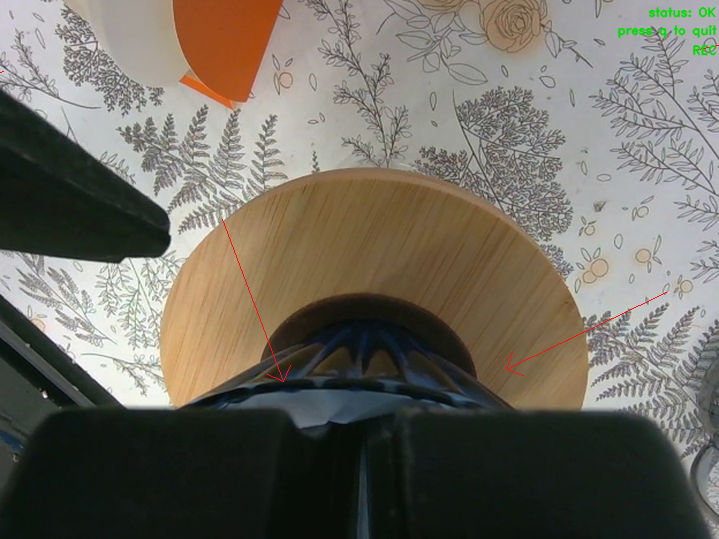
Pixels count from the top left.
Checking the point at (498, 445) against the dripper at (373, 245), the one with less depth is the point at (498, 445).
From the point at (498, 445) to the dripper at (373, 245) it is 8.0 cm.
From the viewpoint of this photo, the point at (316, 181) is 10.6 cm away.
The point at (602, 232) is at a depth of 25.0 cm.
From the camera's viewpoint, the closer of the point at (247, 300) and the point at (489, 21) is the point at (247, 300).
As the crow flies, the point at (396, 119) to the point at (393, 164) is 2.3 cm.
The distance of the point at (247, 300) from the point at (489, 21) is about 18.4 cm.
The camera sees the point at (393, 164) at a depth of 24.6 cm.
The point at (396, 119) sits 23.7 cm from the camera.
